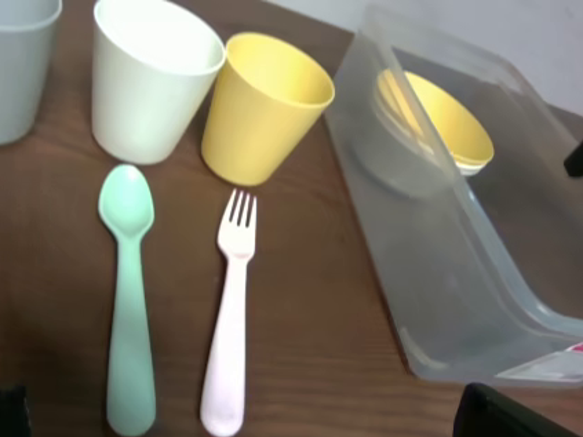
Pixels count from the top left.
In the wrist camera image, does the gripper need to move up or down to point straight at the white fork at (222, 412)? Use a full sentence.
Answer: Going by the hand-eye camera, the hand must shift toward the white fork at (222, 412) down.
Estimate how much forward motion is left before the fingertips come level with the green spoon at (124, 199). Use cm. Use a full sentence.
Answer: The forward distance from the fingertips along the gripper's pointing direction to the green spoon at (124, 199) is 18.6 cm.
Does the TCP fall short of the white cup at (152, 101) after 30 cm along its heading? Answer yes or no.
Answer: no
By how much, and which way, is the white cup at (152, 101) off to the side of the gripper in cm? Use a full sentence.
Answer: Relative to the jaws, the side-to-side position of the white cup at (152, 101) is 4.7 cm left.
How far ahead of your fingertips is the white fork at (222, 412), counting only the way the gripper faces in cm? Use a full sentence.
Answer: Ignoring sideways offset, the white fork at (222, 412) is ahead of the fingertips along the approach axis by 8.9 cm.
lateral delta fingertips to the white fork at (222, 412)
Use cm. Use a full sentence.
Answer: The lateral offset of the white fork at (222, 412) from the gripper fingertips is 0.6 cm left.
How far sideways must you move the gripper to be aligned with the yellow bowl at (461, 130) in cm? Use a full sentence.
Answer: Measured sideways from the fingers, the position of the yellow bowl at (461, 130) is 20.7 cm right.
